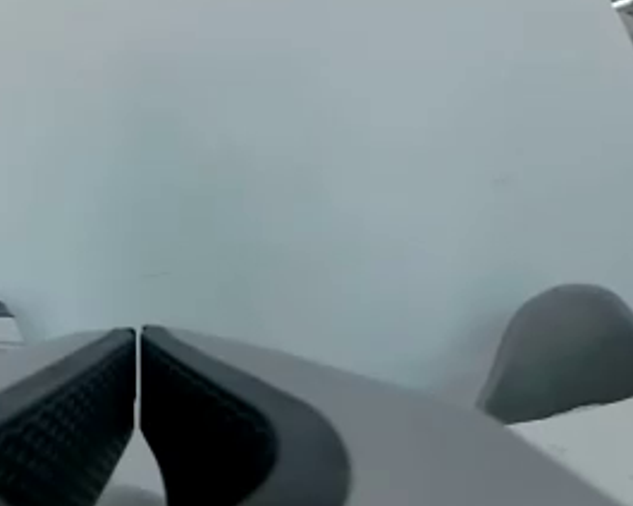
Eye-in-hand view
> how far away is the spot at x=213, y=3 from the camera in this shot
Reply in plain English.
Roughly 102.6 cm from the viewpoint.
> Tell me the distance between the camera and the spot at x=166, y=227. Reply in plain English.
The depth is 112.2 cm.
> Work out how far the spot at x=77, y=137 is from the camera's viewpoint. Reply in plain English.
Looks like 105.5 cm.
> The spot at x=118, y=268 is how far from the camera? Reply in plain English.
Approximately 112.9 cm.
